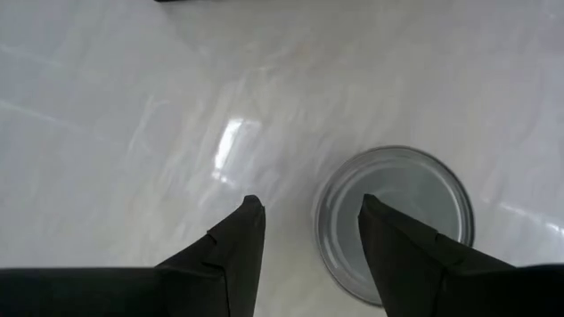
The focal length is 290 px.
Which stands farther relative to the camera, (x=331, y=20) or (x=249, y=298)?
(x=331, y=20)

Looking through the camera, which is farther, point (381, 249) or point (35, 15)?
point (35, 15)

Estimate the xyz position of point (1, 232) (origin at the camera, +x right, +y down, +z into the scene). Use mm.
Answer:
(-172, 45, 176)

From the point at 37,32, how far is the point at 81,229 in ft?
0.422

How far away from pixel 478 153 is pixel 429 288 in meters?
0.161

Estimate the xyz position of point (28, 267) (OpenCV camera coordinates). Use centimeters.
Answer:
(-15.5, 6.7, 17.6)

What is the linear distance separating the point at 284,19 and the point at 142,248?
6.77 inches

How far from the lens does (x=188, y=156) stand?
18.2 cm

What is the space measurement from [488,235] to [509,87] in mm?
99

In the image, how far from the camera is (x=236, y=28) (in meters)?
0.187

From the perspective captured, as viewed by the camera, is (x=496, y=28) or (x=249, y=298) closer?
(x=249, y=298)

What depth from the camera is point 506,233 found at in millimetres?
184

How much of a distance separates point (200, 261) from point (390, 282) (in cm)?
5.3

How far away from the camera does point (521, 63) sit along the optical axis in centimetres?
19.1

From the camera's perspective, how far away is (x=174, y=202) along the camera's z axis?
0.591 ft

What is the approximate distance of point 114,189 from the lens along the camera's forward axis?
0.589 ft

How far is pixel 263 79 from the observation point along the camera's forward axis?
0.610 ft

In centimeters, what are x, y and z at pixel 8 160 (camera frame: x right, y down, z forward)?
(-17.0, 0.1, 17.9)

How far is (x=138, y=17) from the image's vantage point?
18.7 centimetres

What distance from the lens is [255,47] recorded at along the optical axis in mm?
187

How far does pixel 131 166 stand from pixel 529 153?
10.18 inches
